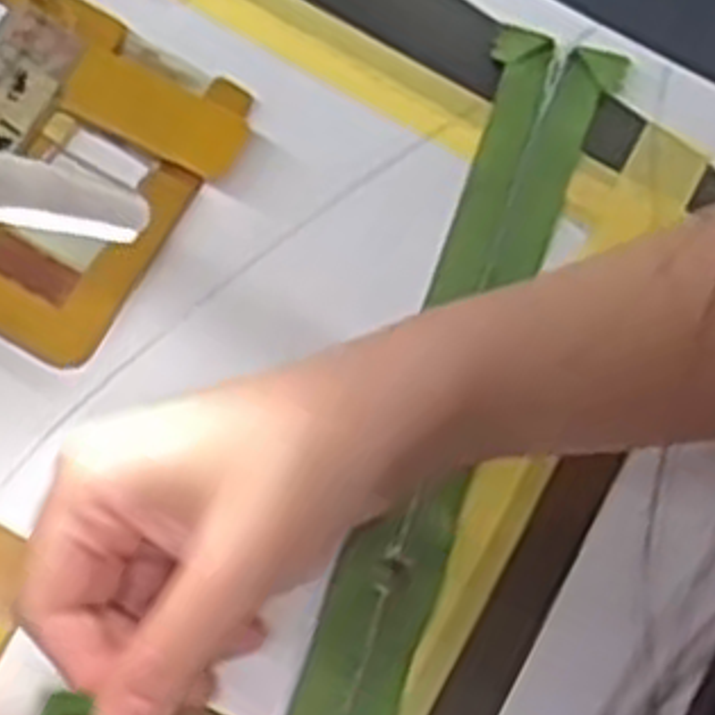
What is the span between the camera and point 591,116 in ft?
1.673

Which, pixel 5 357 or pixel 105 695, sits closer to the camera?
pixel 105 695

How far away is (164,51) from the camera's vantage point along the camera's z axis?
1.644 ft

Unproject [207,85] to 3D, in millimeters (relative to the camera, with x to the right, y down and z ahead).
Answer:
(-50, -91, 494)

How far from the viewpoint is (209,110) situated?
0.484 meters

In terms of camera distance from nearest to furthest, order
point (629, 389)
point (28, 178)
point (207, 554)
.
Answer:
point (28, 178) → point (207, 554) → point (629, 389)

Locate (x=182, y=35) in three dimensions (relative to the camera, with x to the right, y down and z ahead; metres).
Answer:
(-0.059, -0.110, 0.501)

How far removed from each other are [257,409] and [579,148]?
0.613 feet

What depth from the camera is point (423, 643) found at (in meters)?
0.452

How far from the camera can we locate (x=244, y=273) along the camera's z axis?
1.581 feet

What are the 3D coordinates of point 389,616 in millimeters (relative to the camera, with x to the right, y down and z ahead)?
(9, 77, 450)

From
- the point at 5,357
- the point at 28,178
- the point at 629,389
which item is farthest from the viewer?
the point at 5,357

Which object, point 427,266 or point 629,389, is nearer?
point 629,389

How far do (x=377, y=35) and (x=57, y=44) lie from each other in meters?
0.110

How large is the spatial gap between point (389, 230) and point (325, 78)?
0.194ft

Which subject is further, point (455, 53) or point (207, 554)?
point (455, 53)

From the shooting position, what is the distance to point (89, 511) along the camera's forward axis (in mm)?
369

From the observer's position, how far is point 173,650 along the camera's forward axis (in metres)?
0.367

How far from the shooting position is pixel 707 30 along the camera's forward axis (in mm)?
533

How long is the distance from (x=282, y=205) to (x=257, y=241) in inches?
0.59

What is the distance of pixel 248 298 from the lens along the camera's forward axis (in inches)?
18.93

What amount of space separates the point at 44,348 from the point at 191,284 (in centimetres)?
5.2

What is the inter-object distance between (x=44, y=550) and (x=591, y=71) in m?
0.259
